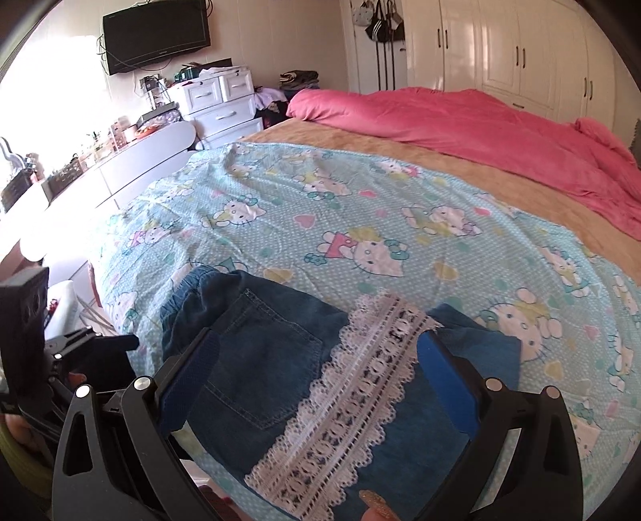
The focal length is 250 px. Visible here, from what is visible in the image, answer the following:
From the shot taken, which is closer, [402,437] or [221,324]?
[402,437]

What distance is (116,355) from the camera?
0.705 ft

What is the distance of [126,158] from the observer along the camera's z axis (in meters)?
0.90

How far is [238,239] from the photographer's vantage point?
36.7 cm

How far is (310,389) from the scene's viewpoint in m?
0.18

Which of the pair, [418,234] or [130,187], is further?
[130,187]

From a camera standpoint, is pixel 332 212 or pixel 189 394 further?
pixel 332 212

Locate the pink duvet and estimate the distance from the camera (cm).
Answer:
(481, 120), 50.6 cm

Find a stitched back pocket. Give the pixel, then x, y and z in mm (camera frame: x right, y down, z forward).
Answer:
[265,361], at (-48, 88, 207)

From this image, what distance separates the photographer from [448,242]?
0.32 metres

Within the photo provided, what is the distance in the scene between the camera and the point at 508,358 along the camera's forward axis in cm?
17.3

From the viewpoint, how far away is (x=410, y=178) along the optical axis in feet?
1.48

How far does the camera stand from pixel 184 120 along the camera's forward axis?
3.698 ft

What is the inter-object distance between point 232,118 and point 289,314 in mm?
1600

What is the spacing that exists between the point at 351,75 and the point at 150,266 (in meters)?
3.55

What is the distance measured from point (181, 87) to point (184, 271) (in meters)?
1.38

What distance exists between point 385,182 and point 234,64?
6.302 feet

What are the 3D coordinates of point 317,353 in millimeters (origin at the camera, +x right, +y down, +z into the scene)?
(-1, 80, 209)

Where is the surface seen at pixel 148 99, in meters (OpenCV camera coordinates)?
(-1.076, -1.045, 1.013)
